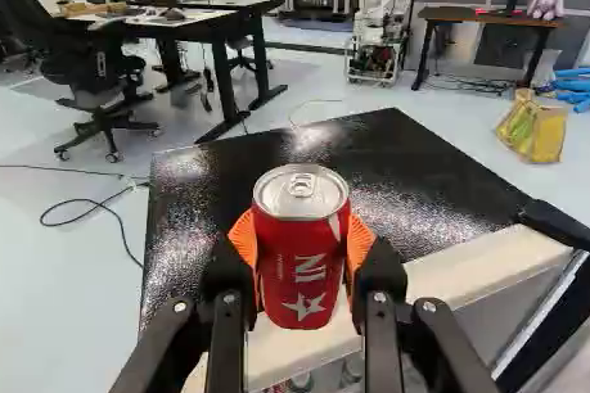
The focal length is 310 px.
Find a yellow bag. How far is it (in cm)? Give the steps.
Position in the image: (534, 126)
Endpoints: (506, 114), (563, 142)
Apparent size = sqrt((563 - 506)^2 + (142 - 114)^2) = 64 px
Physical size ≈ 38.1 cm
Distance from the camera = focal length * physical size / apparent size = 310 * 38.1 / 64 = 184.5 cm
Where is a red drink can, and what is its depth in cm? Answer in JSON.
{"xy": [302, 271], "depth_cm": 17.5}
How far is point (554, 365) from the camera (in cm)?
35.0
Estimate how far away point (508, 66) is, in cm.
290.2
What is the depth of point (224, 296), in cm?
12.5
